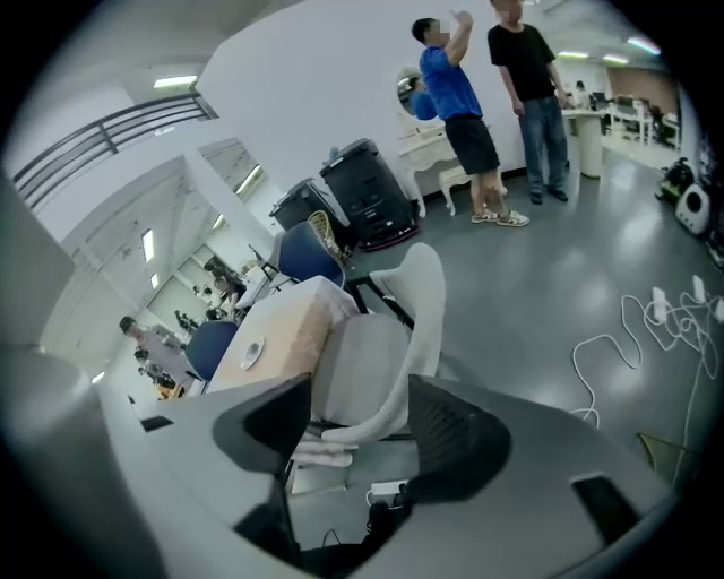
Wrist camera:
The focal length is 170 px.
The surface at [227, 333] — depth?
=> It's about 1035 mm away.
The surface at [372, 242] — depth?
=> It's about 1848 mm away.
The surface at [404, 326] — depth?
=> It's about 606 mm away.
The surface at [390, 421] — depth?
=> It's about 214 mm away.
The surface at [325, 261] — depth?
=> It's about 970 mm away.
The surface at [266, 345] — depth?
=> It's about 575 mm away.
